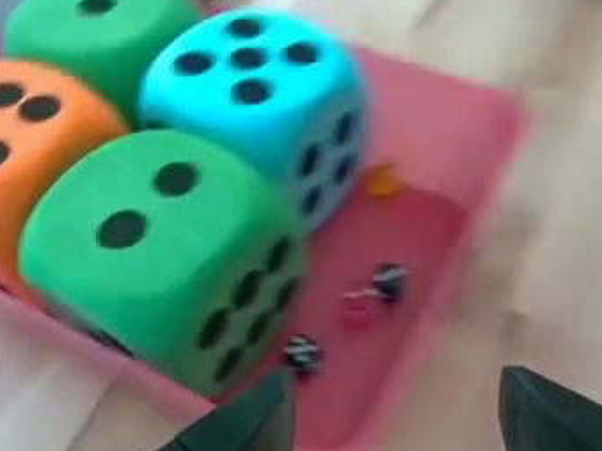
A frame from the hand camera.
1. Is the green die at (164, 244) in the direction the gripper goes when it moves left in the camera image?
yes
2. With image rows numbered from the top starting at zero, is the row number of the teal die at (251, 84) larger than that of the green die at (164, 244)?
no
3. After exchanging the two side halves of this picture, would the right half contain the green die at (164, 244)?
yes
